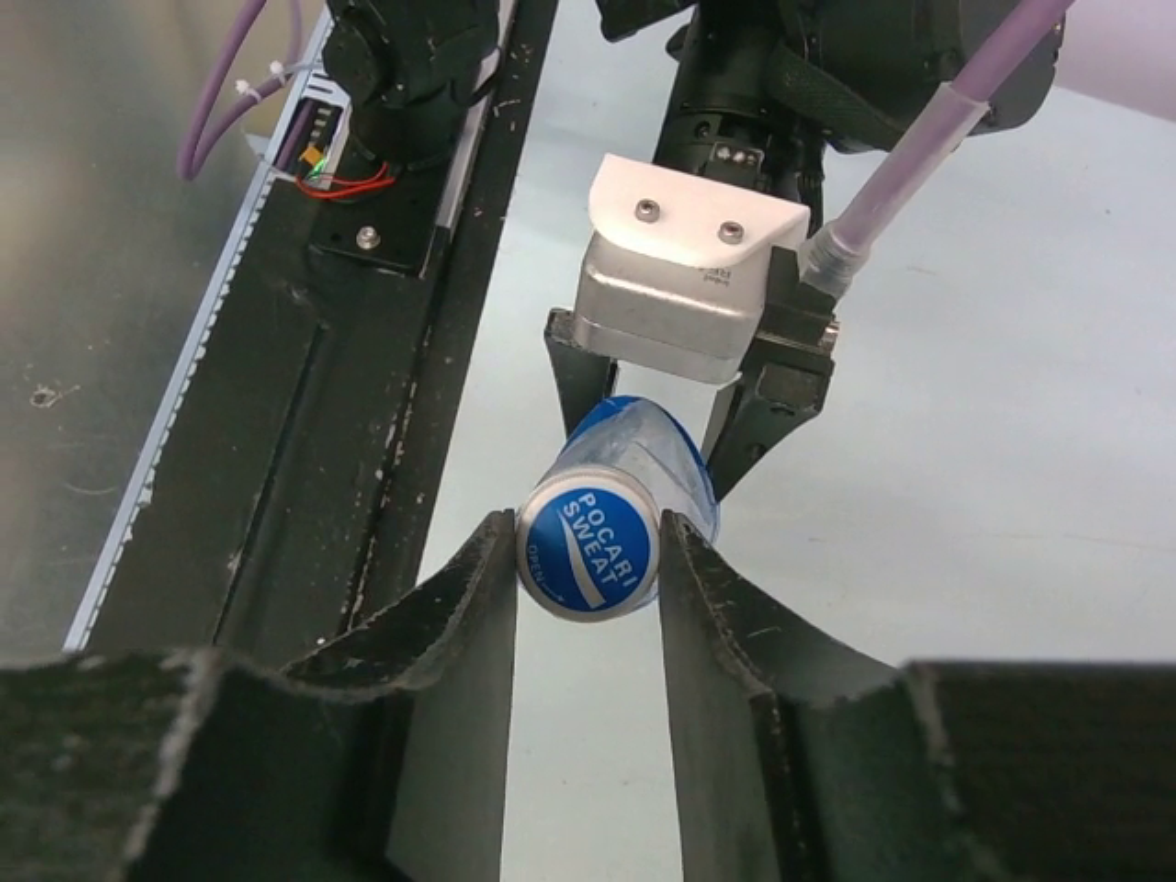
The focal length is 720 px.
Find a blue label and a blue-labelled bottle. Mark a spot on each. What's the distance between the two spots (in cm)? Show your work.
Blue label: at (590, 542), depth ~ 13.7 cm
Blue-labelled bottle: at (631, 463), depth ~ 15.2 cm
Difference in the image plane ~ 1.7 cm
Depth difference = 15.2 - 13.7 = 1.5 cm
Straight-line distance = sqrt(difference in the image plane**2 + depth difference**2) = sqrt(1.7**2 + 1.5**2) = 2.3 cm
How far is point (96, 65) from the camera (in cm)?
46.5
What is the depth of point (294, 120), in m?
0.483
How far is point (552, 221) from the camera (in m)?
0.498
